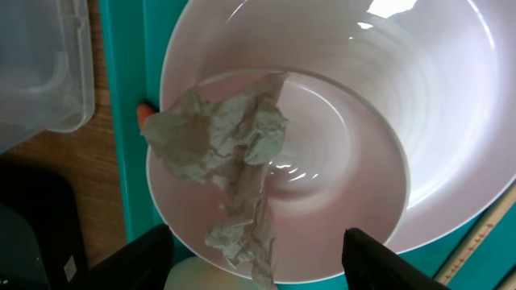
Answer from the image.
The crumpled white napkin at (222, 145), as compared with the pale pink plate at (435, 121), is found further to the left in the image.
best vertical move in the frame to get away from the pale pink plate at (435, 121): down
